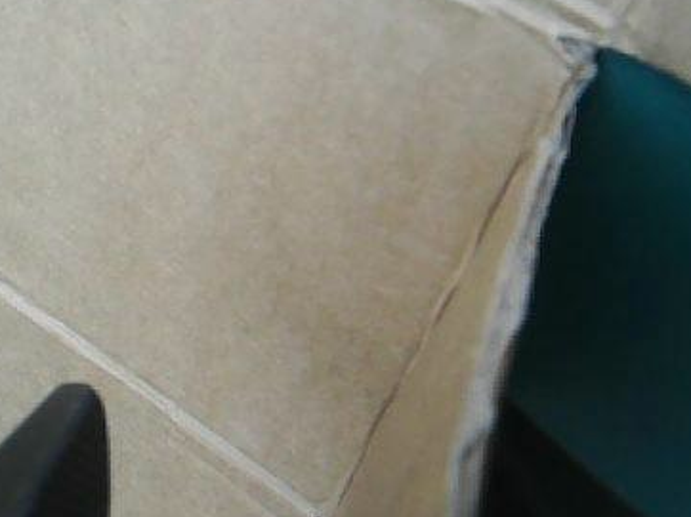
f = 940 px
the spot at <126, 372> or the spot at <262, 266> farther away = the spot at <126, 372>
dist the spot at <228, 73> to the spot at <63, 41> = 3cm
the spot at <228, 73> z-depth = 14cm
